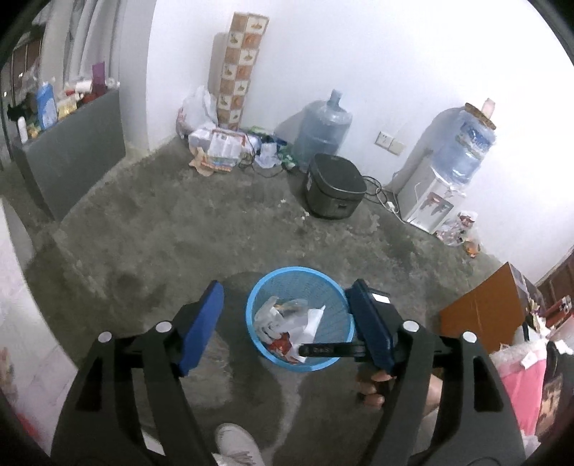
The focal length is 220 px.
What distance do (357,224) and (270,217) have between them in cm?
42.5

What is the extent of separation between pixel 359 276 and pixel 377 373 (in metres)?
0.633

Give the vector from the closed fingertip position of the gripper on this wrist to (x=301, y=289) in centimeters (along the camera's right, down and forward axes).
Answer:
(3.5, 12.8, 44.4)

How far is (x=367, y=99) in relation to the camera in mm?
1012

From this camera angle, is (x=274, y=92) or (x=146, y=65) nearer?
(x=146, y=65)

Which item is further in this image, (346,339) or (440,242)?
(440,242)

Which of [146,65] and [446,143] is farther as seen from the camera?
[446,143]

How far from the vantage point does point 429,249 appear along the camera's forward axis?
3.526ft

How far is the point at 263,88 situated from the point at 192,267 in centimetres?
108.6

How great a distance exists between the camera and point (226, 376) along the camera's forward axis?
491 mm

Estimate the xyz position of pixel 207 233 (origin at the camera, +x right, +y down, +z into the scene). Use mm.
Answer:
(-302, 18, 781)

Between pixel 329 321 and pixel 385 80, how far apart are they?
1177 mm

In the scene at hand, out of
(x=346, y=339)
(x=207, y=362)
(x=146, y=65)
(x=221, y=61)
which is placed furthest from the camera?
(x=221, y=61)

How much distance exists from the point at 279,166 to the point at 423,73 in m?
0.991

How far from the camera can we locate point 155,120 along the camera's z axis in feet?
2.994

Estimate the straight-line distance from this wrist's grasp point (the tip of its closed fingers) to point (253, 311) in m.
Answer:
0.360

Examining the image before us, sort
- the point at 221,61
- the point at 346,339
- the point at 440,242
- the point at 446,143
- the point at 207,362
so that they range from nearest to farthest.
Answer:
the point at 346,339
the point at 207,362
the point at 446,143
the point at 221,61
the point at 440,242

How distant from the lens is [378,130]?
111.8cm

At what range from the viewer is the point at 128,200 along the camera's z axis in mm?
763

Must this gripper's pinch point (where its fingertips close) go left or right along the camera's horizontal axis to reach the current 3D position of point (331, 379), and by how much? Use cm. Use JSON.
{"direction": "right", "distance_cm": 13.2}

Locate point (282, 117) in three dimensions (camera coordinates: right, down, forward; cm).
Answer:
(-3.5, -68.3, 123.4)

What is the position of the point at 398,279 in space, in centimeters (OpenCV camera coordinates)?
(48.9, 22.6, 87.5)

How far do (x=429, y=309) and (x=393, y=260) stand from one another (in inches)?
11.80

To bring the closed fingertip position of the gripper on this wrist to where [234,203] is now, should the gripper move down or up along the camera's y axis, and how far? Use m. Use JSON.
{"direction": "up", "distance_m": 0.141}

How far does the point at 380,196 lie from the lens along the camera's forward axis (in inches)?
49.63

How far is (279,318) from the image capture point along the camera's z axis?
55.4 cm

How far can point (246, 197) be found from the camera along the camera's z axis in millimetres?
952
